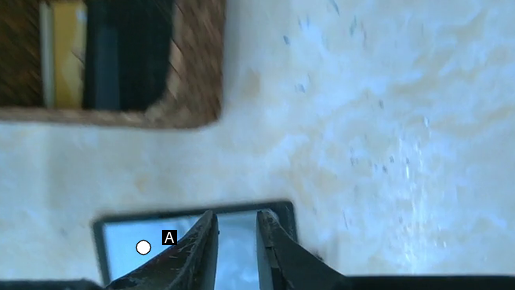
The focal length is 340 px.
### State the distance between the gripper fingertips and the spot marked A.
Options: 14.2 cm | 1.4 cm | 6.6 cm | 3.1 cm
14.2 cm

